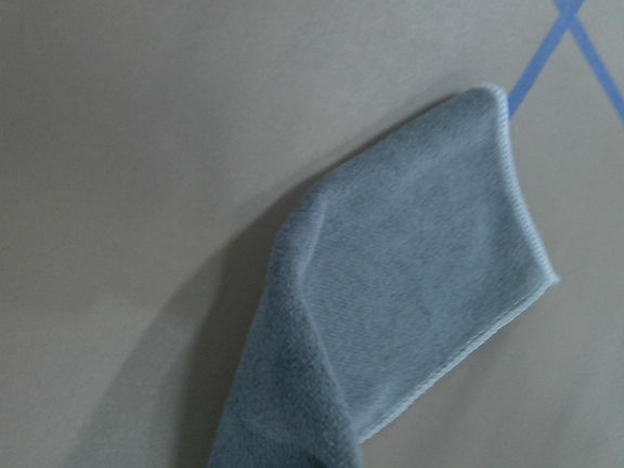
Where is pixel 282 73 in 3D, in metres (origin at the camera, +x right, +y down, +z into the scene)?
(-0.012, -0.065, 0.204)

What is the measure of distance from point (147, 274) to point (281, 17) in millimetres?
114

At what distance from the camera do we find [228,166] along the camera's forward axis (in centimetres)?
19.9

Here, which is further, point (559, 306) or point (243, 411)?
point (559, 306)

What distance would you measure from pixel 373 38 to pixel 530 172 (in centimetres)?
12.1

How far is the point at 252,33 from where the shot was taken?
196 millimetres

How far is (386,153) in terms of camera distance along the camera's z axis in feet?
0.737

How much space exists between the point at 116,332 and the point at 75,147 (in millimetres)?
69

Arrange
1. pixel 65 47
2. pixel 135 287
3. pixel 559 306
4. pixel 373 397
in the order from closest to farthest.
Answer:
pixel 65 47 < pixel 135 287 < pixel 373 397 < pixel 559 306

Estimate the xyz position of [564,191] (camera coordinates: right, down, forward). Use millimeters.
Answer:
(148, -25, 294)

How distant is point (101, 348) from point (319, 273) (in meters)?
0.091

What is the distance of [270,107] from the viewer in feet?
0.668

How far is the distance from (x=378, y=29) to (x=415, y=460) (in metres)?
0.217

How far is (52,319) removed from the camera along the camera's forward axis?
6.99 inches

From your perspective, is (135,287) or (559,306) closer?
(135,287)

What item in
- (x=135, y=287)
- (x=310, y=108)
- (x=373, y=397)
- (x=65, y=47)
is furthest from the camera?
(x=373, y=397)

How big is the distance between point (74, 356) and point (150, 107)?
0.095m

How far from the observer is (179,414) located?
20.3 centimetres

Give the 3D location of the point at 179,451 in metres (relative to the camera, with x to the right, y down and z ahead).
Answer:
(-0.054, 0.089, 0.205)

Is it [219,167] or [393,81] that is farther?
[393,81]

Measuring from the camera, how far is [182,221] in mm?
194

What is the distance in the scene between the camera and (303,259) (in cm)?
20.6

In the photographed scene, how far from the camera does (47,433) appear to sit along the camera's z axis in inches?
7.15
